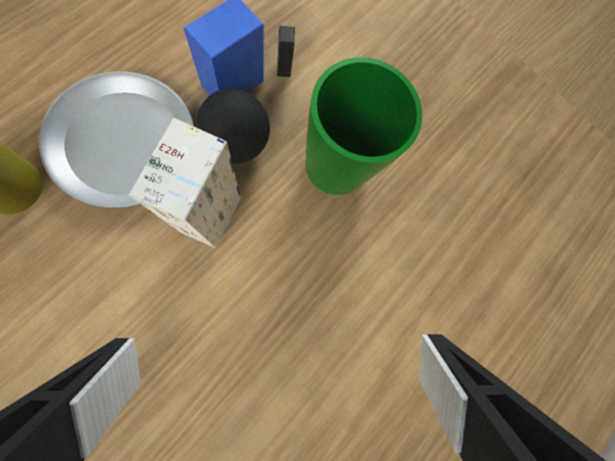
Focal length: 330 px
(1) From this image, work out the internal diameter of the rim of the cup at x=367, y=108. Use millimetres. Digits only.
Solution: 75
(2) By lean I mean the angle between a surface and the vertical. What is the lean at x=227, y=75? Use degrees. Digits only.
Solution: 0
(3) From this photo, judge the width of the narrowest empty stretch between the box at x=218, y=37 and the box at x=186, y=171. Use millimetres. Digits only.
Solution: 80
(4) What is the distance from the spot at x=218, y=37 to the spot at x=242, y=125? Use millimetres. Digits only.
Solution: 72
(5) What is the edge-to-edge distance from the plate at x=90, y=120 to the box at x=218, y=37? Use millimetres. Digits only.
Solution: 28
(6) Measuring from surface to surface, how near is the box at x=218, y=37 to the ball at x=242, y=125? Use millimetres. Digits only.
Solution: 5
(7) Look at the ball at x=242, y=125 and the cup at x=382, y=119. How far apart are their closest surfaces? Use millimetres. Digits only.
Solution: 35
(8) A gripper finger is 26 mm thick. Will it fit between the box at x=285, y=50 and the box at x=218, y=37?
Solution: No
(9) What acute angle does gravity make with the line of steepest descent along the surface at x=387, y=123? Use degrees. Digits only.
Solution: 5
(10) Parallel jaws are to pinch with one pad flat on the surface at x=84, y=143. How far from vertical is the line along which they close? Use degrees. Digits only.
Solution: 0
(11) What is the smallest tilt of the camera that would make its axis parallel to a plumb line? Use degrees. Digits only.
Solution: 13
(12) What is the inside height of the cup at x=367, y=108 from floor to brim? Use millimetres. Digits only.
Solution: 102
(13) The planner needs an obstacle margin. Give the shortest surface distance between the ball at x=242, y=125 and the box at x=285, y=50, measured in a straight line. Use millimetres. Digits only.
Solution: 55
